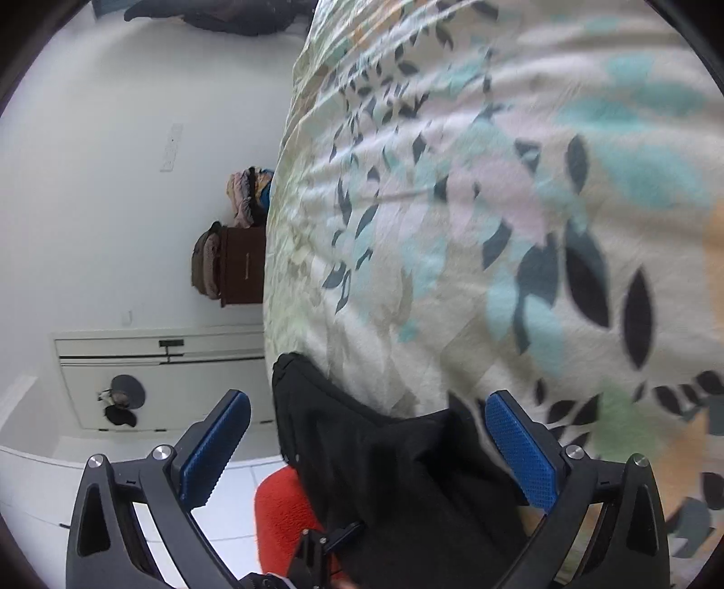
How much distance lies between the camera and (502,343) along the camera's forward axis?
11.6 cm

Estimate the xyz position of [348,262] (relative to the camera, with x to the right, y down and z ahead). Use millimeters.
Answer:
(-17, -46, 256)

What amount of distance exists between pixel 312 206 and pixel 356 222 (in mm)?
134

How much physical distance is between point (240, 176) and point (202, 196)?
1.068 feet

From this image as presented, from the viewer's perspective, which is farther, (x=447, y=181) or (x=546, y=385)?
(x=447, y=181)

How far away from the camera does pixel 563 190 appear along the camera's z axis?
0.280ft

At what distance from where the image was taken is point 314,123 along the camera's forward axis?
345 millimetres

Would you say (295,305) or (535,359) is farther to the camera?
(295,305)

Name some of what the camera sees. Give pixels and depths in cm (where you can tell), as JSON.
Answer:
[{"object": "pants", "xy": [398, 475]}, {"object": "brown cabinet", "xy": [241, 265], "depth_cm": 130.4}, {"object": "red fluffy mat", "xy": [281, 512], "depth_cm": 33.1}, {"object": "bedsheet", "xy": [497, 204], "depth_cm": 11.5}]

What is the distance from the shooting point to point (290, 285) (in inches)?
16.90

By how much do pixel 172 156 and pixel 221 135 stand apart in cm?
34.2

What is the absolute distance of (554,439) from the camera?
68mm

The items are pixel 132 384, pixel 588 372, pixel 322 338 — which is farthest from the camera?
pixel 132 384

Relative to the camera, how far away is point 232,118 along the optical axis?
133.6 centimetres

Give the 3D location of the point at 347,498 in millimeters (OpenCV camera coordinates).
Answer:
(-16, 155, 195)

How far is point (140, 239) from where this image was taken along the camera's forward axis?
4.044ft

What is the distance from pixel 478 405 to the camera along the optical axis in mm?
125

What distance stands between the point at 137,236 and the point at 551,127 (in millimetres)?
1892
